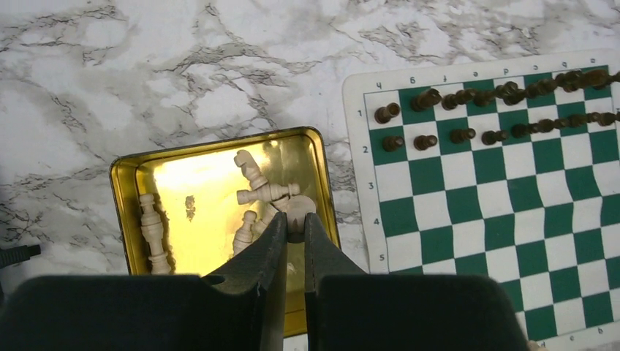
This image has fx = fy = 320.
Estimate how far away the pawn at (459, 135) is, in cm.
32.0
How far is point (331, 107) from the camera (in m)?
0.318
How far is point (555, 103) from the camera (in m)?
0.353
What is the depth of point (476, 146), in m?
0.339
